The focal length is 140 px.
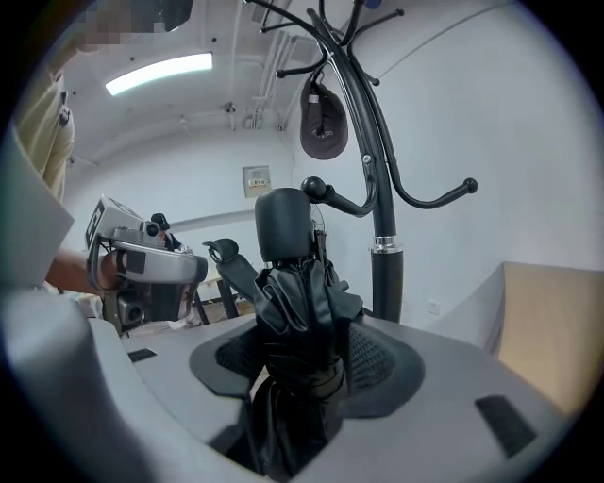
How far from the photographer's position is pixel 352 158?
4.166 feet

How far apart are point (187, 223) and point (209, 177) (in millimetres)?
848

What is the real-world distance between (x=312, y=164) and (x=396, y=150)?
1330mm

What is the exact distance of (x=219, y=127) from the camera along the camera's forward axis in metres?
2.03

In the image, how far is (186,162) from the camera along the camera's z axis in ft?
6.13

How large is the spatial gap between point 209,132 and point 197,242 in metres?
2.05

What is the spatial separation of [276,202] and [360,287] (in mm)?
1645

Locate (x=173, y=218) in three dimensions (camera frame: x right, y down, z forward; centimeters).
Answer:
(-216.3, -38.7, 185.1)

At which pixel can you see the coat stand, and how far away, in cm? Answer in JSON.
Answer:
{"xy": [376, 198], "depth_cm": 17.1}

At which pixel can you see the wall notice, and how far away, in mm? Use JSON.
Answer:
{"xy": [256, 180], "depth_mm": 2373}

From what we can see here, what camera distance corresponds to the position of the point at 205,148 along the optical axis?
197.4 cm

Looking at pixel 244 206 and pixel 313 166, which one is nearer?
pixel 313 166

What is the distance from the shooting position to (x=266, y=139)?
7.855ft

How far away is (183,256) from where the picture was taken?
0.10 meters

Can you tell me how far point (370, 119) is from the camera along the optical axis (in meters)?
0.16

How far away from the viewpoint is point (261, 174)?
94.72 inches

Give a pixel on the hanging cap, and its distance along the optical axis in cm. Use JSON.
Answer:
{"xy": [325, 118], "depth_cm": 37.7}

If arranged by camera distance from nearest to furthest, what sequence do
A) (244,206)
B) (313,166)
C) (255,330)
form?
(255,330) → (313,166) → (244,206)

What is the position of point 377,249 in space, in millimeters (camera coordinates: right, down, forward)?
(103, 11, 190)
